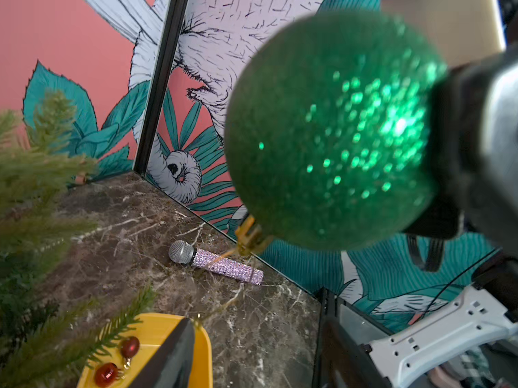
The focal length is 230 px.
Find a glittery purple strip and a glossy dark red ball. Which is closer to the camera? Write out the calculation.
Glittery purple strip: pixel (227, 267), depth ~ 57.0 cm
Glossy dark red ball: pixel (106, 374), depth ~ 32.5 cm
Depths: 32.5 < 57.0
Answer: glossy dark red ball
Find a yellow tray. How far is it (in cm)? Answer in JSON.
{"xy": [152, 331], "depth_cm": 37.7}
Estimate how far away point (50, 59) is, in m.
0.450
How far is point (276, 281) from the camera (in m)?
0.653
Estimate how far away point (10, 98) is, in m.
0.422
